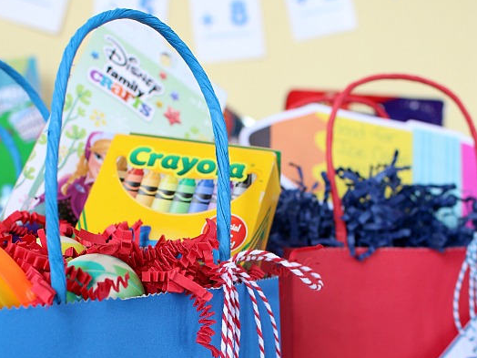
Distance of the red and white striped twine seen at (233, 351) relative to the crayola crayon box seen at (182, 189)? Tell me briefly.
roughly 10.6 centimeters

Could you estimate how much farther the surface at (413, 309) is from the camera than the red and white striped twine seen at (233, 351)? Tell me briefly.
Around 9.7 centimeters deeper.

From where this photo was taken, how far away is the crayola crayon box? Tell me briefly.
Roughly 47.3 centimeters from the viewpoint.

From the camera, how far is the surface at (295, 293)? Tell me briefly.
Maybe 47.2 centimeters.

